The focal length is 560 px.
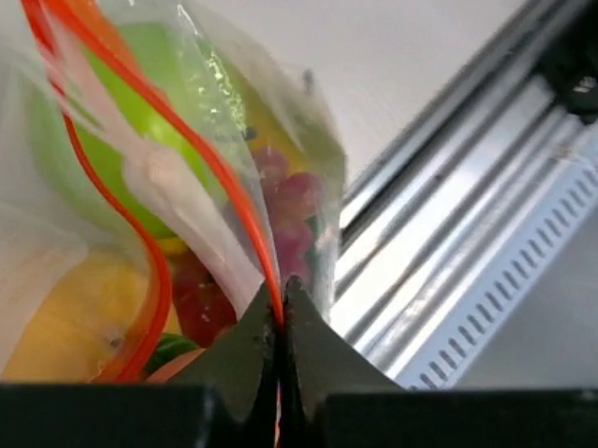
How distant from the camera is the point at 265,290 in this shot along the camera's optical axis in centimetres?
13.4

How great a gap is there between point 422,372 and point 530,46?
0.262 m

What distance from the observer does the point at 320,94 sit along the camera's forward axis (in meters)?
0.372

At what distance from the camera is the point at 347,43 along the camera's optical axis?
0.381 metres

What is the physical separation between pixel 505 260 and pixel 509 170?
0.221ft

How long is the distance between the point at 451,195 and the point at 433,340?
0.104 m

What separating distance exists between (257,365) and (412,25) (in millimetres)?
361

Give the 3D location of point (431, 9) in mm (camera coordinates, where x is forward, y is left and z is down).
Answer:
(405, -95, -155)

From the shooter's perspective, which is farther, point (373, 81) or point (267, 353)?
point (373, 81)

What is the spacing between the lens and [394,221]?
1.279 ft

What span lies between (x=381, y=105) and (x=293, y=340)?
12.21 inches

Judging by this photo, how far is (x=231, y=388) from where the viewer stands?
8.0cm

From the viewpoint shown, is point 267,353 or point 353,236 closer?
point 267,353

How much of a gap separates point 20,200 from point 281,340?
9.86 inches

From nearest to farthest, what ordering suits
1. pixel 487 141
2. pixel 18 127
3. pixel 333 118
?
pixel 18 127 → pixel 333 118 → pixel 487 141

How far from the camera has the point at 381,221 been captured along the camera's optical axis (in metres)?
0.386

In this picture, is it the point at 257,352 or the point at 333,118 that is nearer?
the point at 257,352

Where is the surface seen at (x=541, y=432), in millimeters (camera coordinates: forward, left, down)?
(33, -14, 12)

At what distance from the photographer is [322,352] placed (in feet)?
0.313

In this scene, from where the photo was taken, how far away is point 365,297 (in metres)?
0.380

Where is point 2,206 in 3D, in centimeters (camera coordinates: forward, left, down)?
(30.2, 16.2, -0.9)

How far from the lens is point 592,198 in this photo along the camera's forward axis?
1.488 feet

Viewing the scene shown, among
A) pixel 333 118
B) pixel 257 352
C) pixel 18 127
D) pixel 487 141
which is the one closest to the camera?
pixel 257 352
